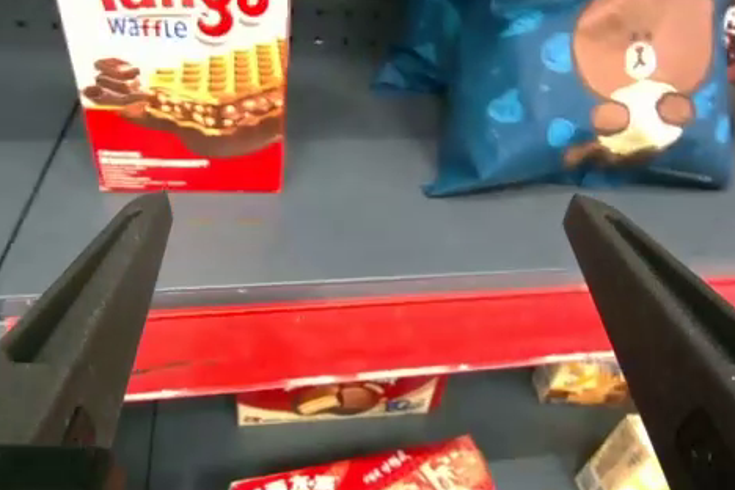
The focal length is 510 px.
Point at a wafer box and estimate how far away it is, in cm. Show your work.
Location: (175, 60)
Edges: (73, 67), (286, 67)
Size in the image = 286 − 73 = 213 px
True size ≈ 9.7 cm
Distance = focal length × true size ÷ size in the image = 510 × 9.7 ÷ 213 = 23.2 cm
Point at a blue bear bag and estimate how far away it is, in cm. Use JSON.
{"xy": [589, 68], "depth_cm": 26.3}
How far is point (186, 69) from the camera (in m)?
0.234
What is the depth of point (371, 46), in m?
0.472
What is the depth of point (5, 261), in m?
0.224
